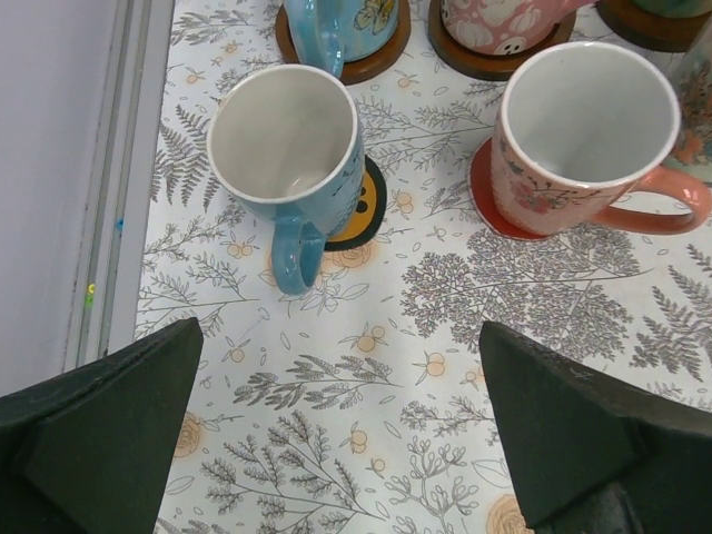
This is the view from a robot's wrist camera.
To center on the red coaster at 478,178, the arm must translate right.
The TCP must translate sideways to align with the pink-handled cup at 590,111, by 0.142m to the right.
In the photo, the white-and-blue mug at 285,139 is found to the left of the gripper.
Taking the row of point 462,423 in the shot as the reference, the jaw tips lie above it.
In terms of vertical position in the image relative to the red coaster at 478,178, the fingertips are further down.
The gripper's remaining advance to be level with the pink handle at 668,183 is 0.104m.
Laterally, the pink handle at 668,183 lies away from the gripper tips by 0.163m to the right.
